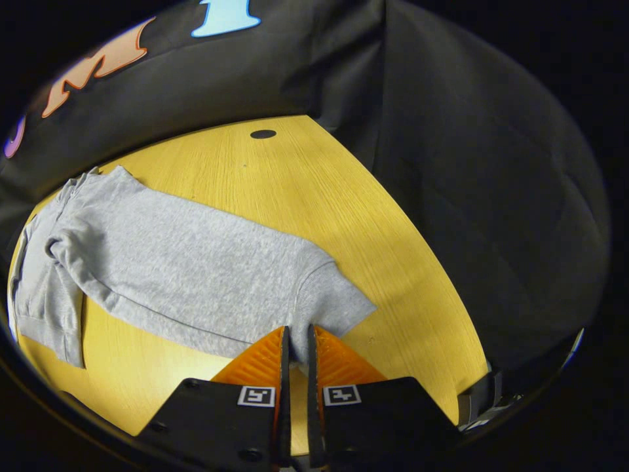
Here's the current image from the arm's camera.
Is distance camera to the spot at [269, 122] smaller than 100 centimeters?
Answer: yes
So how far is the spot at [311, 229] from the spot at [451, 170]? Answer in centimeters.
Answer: The distance is about 48.0 centimeters.
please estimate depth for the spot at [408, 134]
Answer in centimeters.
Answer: The spot at [408, 134] sits about 53.1 centimeters away.
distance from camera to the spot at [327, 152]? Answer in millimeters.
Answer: Estimated at 352 millimeters.
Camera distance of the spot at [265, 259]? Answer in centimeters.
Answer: It's roughly 19.5 centimeters from the lens.
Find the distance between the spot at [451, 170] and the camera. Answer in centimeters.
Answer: Its depth is about 45.5 centimeters.
